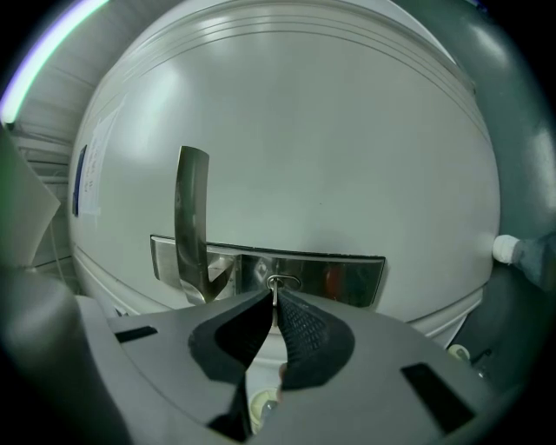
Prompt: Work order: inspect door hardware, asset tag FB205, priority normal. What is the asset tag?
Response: FB205

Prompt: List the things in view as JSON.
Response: ["pale door", "metal lever handle", "metal plate", "gripper fingers", "small metal piece", "light tube", "paper sheet on the door", "dark greenish surface", "white round-ended object"]

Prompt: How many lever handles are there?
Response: There is one lever handle.

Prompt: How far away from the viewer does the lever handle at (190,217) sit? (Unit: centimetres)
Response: 8.2 centimetres

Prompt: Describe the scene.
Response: A wide-angle view shows a pale door with a shiny metal lever handle mounted on a long metal plate. Two dark gripper fingers reach toward the plate with a small metal piece between their tips. A bright light tube is at the upper left, and a dark greenish surface is on the right.

